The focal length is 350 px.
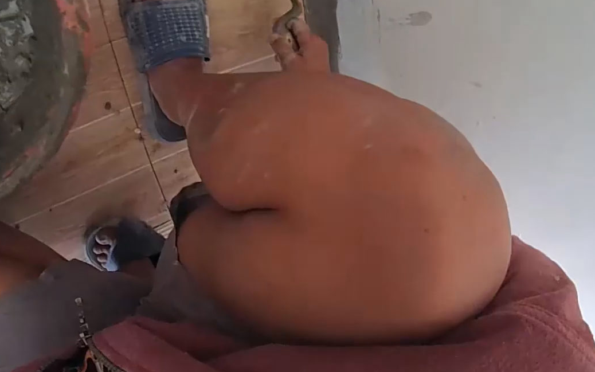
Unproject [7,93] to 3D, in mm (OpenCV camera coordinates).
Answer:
(-313, -89, 277)

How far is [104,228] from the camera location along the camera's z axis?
49.9 cm

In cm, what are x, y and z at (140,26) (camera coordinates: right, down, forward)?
(-18.7, -18.9, 36.1)

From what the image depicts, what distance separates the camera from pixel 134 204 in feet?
1.72

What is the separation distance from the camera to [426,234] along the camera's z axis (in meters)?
0.12

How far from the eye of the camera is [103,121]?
0.44 metres

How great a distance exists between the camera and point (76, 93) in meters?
0.23

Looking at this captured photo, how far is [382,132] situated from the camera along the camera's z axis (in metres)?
0.14

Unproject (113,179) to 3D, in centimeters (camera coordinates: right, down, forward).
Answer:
(-27.8, -0.3, 48.7)

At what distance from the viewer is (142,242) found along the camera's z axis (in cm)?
55.1

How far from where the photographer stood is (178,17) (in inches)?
14.54

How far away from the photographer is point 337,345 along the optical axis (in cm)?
14.2
